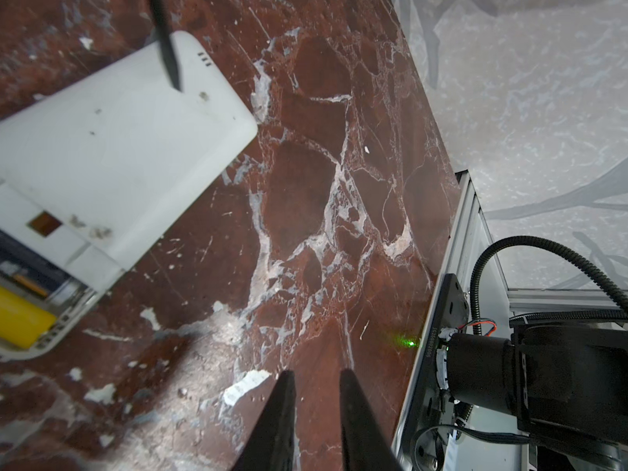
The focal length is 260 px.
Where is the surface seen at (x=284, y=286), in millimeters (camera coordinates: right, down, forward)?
(-18, 30, 164)

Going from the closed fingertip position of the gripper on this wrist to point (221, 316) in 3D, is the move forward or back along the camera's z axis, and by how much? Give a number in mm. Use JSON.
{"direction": "forward", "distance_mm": 41}

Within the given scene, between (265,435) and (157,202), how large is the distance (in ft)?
0.286

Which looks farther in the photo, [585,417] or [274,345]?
[585,417]

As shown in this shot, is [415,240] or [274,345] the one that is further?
[415,240]

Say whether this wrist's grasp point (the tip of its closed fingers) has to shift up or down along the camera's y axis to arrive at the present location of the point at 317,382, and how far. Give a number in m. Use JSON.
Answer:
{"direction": "down", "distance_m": 0.039}

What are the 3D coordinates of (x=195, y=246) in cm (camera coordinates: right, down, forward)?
(-5.8, 0.5, 13.0)

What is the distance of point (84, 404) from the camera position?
9.7cm

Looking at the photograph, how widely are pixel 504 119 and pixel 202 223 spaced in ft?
1.501

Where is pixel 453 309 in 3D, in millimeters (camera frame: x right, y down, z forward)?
(170, 84, 319)

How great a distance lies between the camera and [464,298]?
348 millimetres

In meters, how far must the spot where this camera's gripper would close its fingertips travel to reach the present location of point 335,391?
0.103

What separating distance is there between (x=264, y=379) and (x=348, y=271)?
9.5 cm

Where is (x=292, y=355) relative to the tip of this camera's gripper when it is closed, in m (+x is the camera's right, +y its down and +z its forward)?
(-0.014, 0.018, 0.068)

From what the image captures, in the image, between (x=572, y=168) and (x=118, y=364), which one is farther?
(x=572, y=168)

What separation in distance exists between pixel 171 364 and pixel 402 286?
0.690 feet

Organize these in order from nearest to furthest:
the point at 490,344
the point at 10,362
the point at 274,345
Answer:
1. the point at 10,362
2. the point at 274,345
3. the point at 490,344

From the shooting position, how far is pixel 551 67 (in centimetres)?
33.5

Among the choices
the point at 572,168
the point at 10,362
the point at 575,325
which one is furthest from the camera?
the point at 572,168

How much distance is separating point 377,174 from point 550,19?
0.972 feet

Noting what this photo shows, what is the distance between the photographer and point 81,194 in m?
0.092

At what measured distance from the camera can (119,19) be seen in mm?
119

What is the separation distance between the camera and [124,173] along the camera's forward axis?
0.101m

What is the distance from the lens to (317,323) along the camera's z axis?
7.04 inches

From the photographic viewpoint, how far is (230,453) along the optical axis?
0.130m

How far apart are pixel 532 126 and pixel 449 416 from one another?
1.268 ft

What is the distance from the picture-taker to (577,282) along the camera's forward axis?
487 millimetres
